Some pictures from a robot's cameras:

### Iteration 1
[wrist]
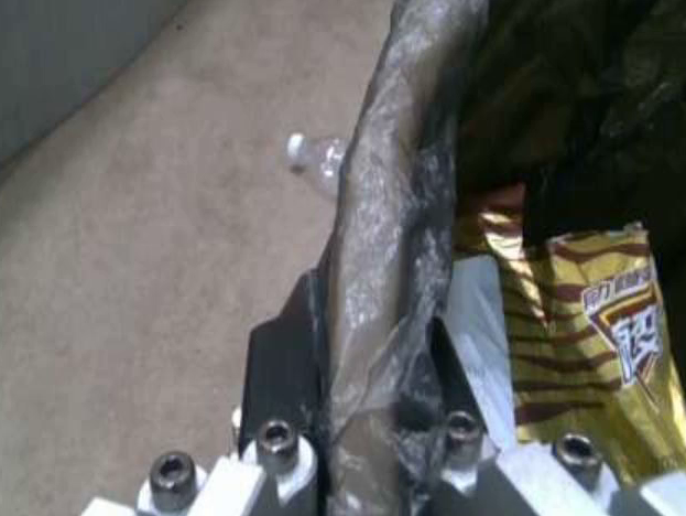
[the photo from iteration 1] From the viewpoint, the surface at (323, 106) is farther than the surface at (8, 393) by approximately 17.0 in.

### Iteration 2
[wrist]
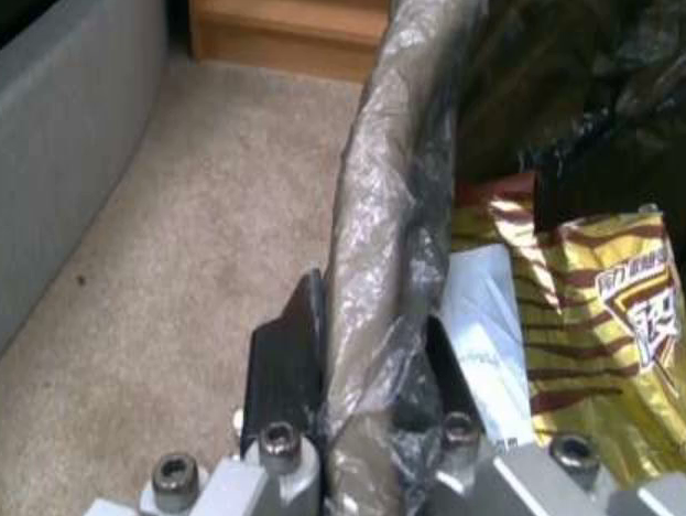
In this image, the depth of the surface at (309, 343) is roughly 4.9 in.
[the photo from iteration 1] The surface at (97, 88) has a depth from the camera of 34.6 in.
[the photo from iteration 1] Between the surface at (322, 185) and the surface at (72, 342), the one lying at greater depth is the surface at (322, 185).
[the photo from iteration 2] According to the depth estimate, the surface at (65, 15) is 22.4 in from the camera.
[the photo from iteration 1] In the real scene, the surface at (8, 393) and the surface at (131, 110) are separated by 17.9 in, point to point.
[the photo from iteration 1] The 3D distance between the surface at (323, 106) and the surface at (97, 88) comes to 14.9 in.
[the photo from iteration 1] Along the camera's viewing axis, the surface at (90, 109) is 33.3 in out.
